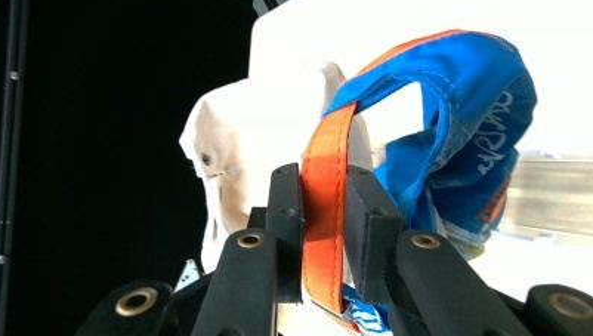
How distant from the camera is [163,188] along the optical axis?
123.5 centimetres

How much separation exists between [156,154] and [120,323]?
126.8 cm

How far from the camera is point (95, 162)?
1.084m

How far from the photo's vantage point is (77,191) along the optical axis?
105.6 centimetres

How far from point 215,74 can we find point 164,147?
38.1 cm

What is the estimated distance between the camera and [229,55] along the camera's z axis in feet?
4.643

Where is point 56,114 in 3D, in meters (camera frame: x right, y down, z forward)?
(-0.768, -0.171, 1.009)

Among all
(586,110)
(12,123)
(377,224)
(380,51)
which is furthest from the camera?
(12,123)

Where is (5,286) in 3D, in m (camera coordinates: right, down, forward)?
(-0.876, 0.356, 0.942)

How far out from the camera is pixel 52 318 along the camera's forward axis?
103.4 centimetres

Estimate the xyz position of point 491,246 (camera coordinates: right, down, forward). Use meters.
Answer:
(0.191, 0.077, 0.314)

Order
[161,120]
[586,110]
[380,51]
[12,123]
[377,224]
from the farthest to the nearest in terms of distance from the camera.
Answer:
[161,120]
[12,123]
[380,51]
[586,110]
[377,224]

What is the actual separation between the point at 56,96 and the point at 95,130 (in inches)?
5.79

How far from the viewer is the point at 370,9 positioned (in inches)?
17.31

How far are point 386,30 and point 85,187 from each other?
108.3cm

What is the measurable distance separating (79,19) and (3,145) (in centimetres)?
46.1

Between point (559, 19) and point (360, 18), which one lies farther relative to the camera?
point (360, 18)

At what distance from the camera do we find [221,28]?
4.546ft

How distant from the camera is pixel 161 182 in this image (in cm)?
123.1

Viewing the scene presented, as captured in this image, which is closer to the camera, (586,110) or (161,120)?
(586,110)

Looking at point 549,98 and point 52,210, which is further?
point 52,210

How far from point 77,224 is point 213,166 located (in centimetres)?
108.7

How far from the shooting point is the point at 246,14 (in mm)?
1478
